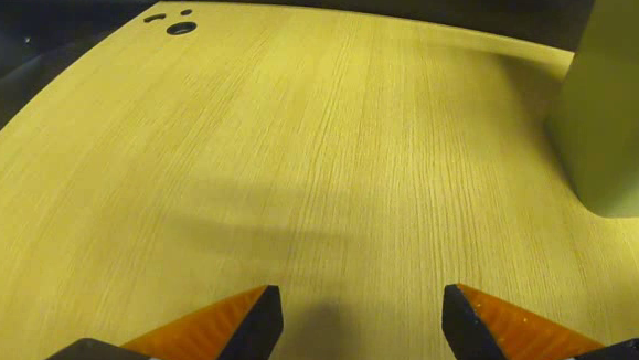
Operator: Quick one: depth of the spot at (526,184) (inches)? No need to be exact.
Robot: 13
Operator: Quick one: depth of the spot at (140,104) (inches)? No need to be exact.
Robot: 16
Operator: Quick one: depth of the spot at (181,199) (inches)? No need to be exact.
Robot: 12
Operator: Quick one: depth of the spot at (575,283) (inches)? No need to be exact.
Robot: 10
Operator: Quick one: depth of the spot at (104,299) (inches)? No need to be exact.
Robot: 9
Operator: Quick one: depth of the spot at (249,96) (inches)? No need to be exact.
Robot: 16
